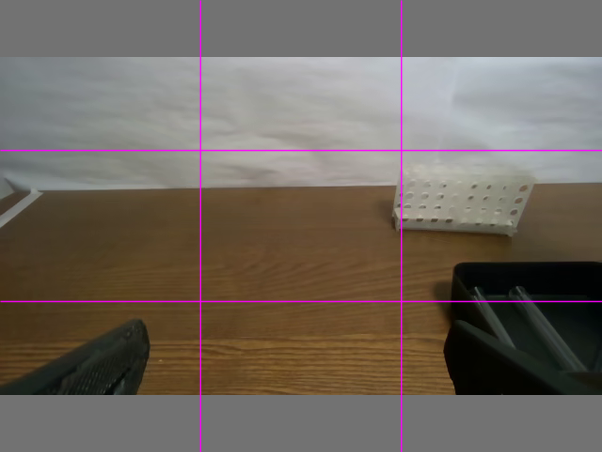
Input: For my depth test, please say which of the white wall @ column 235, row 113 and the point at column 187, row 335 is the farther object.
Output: The farther one is the white wall @ column 235, row 113.
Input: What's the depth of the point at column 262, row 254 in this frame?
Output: 16.9 inches or so.
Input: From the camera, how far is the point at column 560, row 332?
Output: Depth: 12.0 inches.
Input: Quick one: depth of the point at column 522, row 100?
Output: The depth is 21.8 inches.
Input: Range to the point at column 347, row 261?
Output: Approximately 16.3 inches.
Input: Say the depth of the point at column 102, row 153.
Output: It's roughly 23.7 inches from the lens.
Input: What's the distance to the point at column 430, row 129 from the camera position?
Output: Roughly 22.8 inches from the viewpoint.
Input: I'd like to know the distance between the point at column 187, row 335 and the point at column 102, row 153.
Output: Best guess: 18.8 inches.
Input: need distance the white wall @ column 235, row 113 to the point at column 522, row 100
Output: It's about 20.9 inches.
